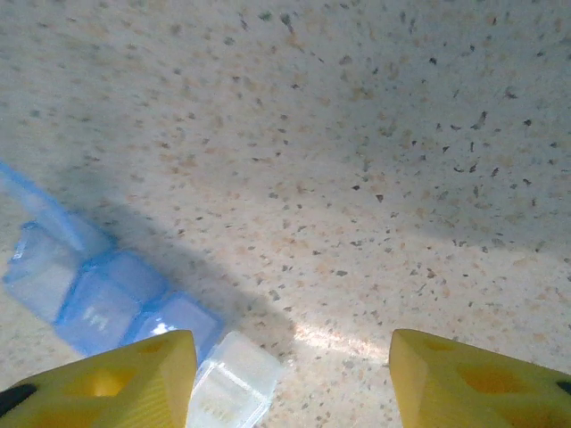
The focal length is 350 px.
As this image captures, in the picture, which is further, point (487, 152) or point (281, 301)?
point (281, 301)

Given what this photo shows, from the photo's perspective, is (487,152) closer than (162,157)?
Yes

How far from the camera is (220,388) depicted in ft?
0.43

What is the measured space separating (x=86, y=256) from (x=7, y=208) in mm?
63

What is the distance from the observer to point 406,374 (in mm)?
82

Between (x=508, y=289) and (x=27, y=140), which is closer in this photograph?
(x=508, y=289)

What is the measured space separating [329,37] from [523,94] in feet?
0.19

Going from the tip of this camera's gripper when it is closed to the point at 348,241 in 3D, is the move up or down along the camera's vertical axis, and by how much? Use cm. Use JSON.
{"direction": "up", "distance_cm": 2.6}

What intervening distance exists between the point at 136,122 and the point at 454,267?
0.13 metres

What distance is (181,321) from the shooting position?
12.9 cm

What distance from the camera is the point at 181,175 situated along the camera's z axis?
13.3cm

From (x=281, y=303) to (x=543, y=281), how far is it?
0.09 metres

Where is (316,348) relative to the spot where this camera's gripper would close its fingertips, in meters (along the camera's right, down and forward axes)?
(0.010, 0.017, 0.046)

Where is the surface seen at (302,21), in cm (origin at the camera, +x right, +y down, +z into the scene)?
(0.5, -6.1, 10.8)

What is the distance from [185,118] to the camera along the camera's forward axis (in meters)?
0.13

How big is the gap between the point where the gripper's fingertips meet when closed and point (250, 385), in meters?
0.05

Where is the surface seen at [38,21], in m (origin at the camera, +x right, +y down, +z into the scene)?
(-0.093, -0.073, 0.129)

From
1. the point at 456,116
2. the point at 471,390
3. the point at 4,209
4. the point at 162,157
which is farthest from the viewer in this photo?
the point at 4,209

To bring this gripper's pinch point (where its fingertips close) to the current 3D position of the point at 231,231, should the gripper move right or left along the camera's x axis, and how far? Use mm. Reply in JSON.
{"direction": "left", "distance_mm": 23}

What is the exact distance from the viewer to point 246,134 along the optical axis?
0.12 metres

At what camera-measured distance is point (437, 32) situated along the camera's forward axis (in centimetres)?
10.0

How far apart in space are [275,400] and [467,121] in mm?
132

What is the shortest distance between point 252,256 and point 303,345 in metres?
0.04

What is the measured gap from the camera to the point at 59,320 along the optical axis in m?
0.14

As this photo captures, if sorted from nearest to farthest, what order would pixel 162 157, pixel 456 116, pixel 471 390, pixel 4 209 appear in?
pixel 471 390 → pixel 456 116 → pixel 162 157 → pixel 4 209

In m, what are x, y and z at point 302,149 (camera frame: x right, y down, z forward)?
(0.005, -0.023, 0.119)

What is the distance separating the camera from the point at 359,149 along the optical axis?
114 millimetres
